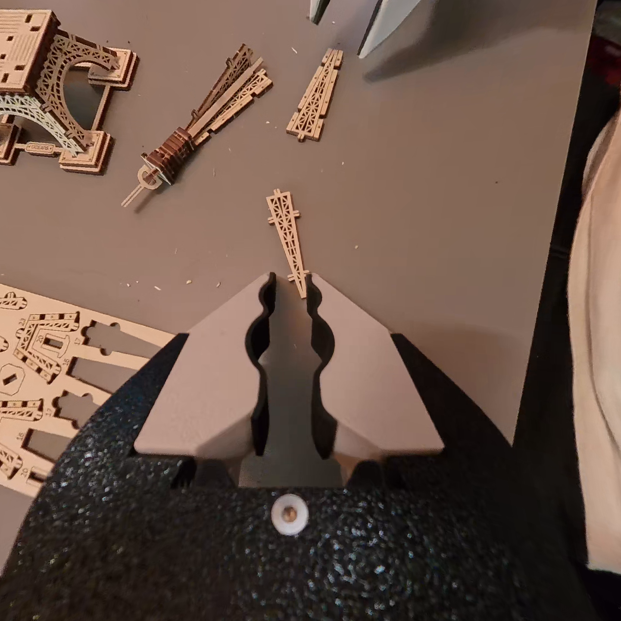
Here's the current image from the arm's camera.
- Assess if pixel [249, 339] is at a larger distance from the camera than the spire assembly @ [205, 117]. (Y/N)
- N
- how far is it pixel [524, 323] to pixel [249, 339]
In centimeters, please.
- Roughly 13.3 cm
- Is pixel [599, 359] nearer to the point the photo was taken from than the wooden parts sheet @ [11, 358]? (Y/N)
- N
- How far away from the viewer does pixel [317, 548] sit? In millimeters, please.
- Roughly 47 mm
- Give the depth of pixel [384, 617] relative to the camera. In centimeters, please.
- Roughly 4.1 cm
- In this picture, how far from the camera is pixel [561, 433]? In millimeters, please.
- Roughly 195 mm
